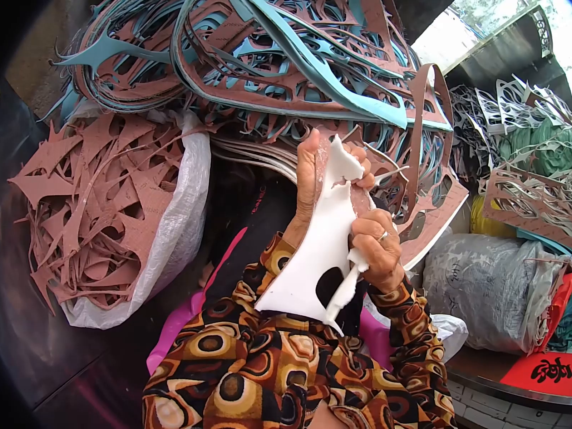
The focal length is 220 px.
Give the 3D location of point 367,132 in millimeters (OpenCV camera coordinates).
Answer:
(232, -239, 574)

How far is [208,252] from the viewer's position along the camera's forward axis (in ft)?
2.562

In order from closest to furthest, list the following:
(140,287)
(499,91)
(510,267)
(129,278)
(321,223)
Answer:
(321,223)
(140,287)
(129,278)
(510,267)
(499,91)

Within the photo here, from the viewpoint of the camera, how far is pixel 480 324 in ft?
1.518

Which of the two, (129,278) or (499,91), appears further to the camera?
(499,91)

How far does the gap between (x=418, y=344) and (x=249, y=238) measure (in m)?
0.372

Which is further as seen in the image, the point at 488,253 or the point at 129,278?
the point at 488,253

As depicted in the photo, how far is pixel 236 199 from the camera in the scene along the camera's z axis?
2.484 ft

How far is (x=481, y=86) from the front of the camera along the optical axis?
2.879 ft

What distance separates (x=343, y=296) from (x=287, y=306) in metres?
0.063

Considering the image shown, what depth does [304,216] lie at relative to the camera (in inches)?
9.72

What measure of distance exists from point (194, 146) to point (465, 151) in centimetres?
141.6

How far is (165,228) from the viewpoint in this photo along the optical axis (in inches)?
11.90

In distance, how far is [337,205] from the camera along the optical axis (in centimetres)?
23.3

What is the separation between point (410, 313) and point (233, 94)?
1.579ft

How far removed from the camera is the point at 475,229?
0.959 m

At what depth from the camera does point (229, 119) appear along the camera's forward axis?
19.31 inches

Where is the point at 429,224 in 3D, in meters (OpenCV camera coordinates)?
(0.421, 0.029, 0.548)

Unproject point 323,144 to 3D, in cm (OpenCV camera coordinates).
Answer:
(7.8, -15.1, 45.6)

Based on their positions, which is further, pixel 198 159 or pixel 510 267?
pixel 510 267

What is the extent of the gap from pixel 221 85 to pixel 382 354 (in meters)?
0.669

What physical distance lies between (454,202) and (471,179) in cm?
71.6

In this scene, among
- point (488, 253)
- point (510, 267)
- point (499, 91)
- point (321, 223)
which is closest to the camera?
point (321, 223)
